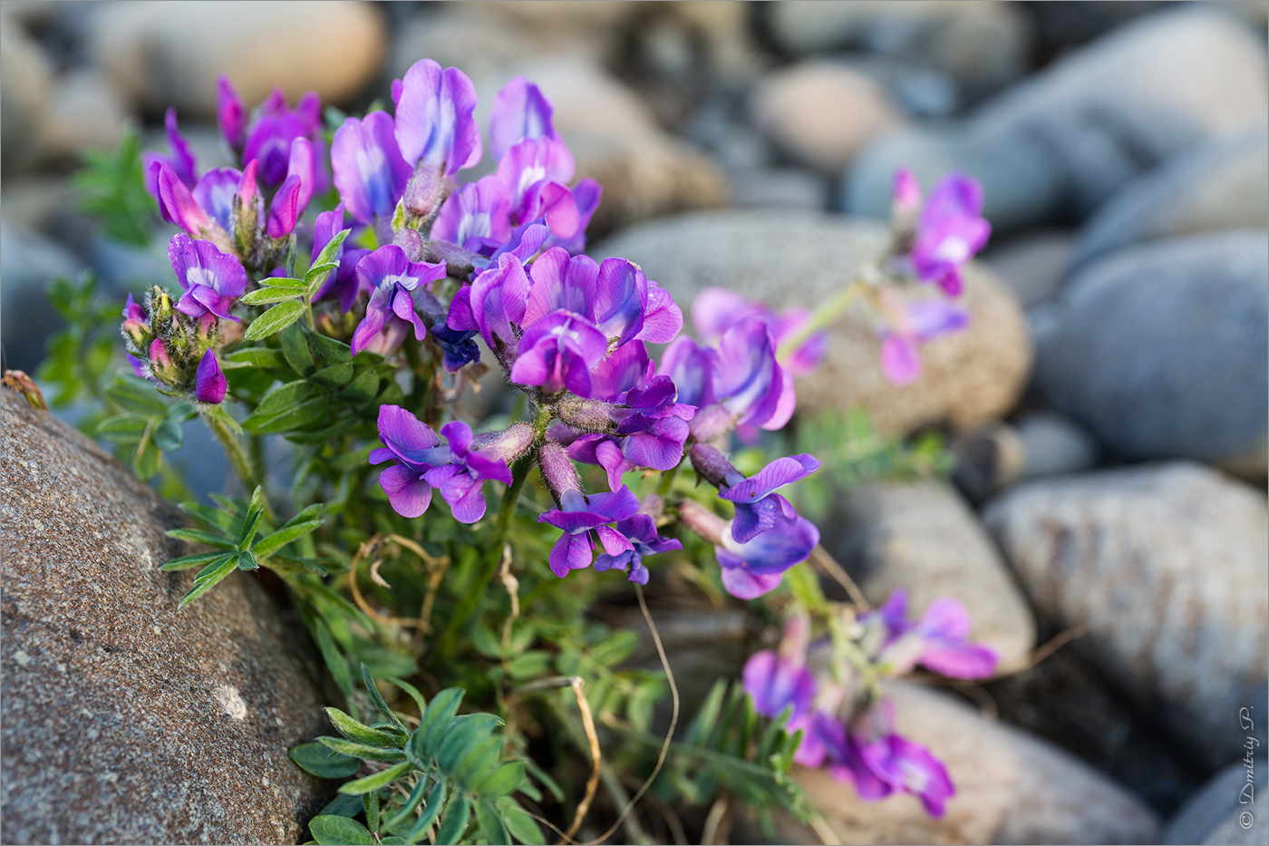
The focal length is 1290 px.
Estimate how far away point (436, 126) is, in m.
0.189
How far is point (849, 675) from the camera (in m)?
0.245
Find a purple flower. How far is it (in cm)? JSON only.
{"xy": [434, 465], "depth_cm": 17.1}
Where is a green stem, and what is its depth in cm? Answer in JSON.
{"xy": [488, 563], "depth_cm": 19.0}
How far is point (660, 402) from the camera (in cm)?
16.6
